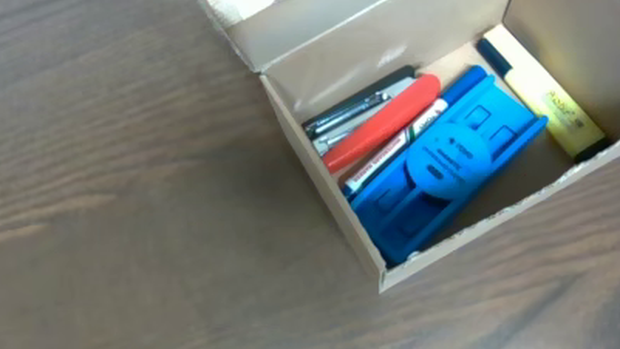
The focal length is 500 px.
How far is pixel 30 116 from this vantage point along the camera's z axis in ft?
1.407

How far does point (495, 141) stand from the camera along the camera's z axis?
0.351 metres

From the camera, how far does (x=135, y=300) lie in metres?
0.361

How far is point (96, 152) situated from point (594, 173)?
0.374m

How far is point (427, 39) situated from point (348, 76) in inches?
2.42

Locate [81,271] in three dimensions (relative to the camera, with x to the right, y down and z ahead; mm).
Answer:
(-177, 74, 374)

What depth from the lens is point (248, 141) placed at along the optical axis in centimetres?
39.2

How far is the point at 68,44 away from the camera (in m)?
0.450

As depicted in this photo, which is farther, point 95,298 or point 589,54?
point 95,298

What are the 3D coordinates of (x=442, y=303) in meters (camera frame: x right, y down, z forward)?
(0.088, 0.086, 0.333)

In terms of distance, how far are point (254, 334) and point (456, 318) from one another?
0.448 feet

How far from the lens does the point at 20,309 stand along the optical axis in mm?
370

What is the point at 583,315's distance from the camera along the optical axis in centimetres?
32.1

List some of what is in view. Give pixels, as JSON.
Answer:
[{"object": "box", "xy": [330, 192]}]

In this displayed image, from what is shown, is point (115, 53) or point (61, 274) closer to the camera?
point (61, 274)

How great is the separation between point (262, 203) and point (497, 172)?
0.166 m

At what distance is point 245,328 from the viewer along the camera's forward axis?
34.4 cm

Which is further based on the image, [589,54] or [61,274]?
[61,274]
